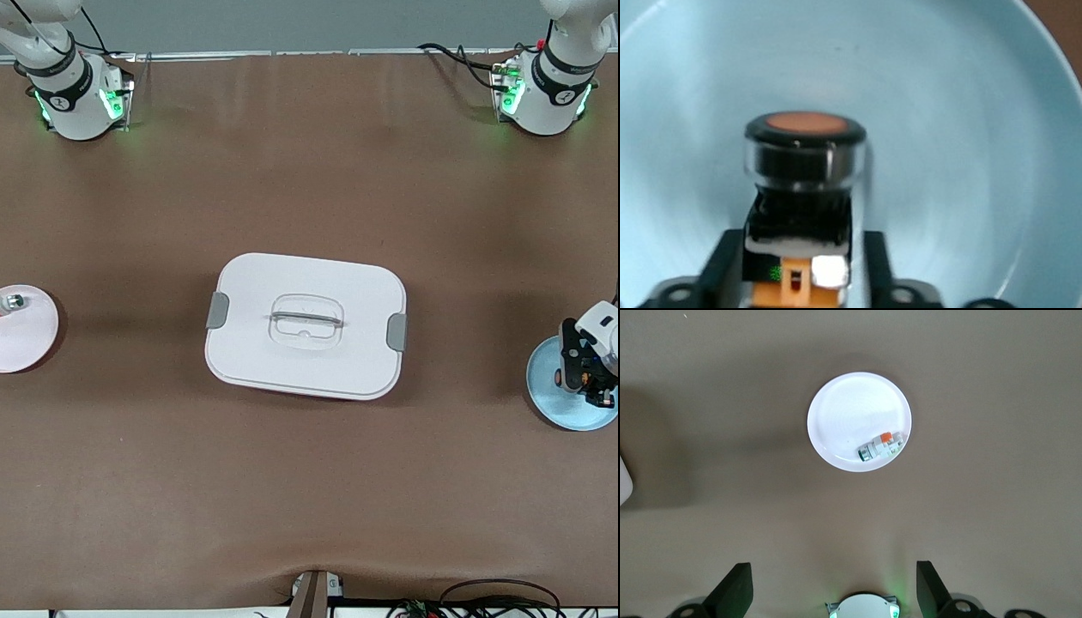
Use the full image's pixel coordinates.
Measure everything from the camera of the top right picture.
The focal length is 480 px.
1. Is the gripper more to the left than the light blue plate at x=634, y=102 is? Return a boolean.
false
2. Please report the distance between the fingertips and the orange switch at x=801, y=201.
Around 49 mm to the orange switch at x=801, y=201.
